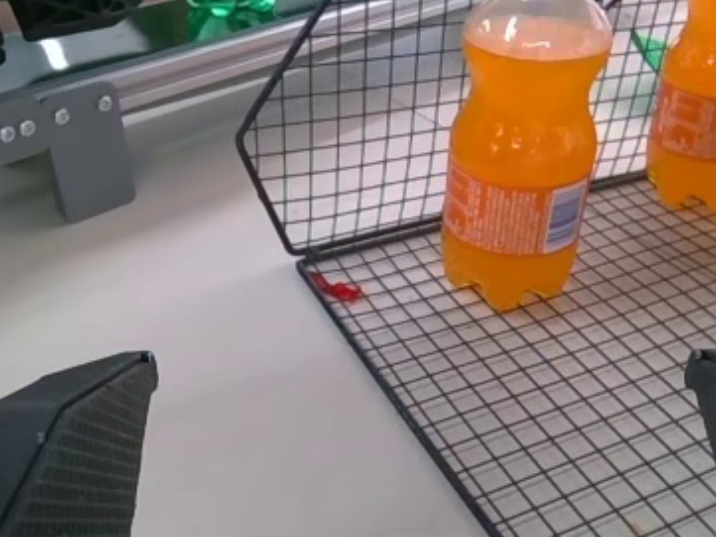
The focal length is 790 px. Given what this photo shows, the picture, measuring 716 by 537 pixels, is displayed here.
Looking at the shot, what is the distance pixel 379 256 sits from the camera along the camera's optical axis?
15.64 inches

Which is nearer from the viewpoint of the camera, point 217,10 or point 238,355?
point 238,355

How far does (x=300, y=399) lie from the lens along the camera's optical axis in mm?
311

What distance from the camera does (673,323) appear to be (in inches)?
13.79

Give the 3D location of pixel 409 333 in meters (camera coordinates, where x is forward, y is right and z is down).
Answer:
(0.346, 0.023, 0.029)

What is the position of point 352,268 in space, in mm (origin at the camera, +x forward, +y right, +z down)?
(389, -3, 0)

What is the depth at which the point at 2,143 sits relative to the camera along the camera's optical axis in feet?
1.26

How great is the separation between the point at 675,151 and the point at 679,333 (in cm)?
11.8

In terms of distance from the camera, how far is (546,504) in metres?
0.27

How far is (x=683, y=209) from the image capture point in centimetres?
43.5

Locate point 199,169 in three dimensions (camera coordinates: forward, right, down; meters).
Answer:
(0.484, -0.097, -0.060)

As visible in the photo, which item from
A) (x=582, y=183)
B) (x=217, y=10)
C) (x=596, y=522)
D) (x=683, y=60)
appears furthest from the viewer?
(x=217, y=10)

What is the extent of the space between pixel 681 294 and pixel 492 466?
148mm

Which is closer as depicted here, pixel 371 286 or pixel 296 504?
pixel 296 504

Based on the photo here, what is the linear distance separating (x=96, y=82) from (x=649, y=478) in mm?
325

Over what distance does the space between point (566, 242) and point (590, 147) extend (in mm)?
43

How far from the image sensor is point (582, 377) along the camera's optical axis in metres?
0.32

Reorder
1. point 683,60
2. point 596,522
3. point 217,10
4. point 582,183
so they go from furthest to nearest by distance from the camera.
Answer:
point 217,10 → point 683,60 → point 582,183 → point 596,522

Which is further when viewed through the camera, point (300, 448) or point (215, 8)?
point (215, 8)

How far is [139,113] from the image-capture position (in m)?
0.44

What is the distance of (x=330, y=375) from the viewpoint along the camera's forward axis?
1.058 feet

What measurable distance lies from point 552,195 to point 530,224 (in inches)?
0.60

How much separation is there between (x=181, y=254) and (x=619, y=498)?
24.2 cm
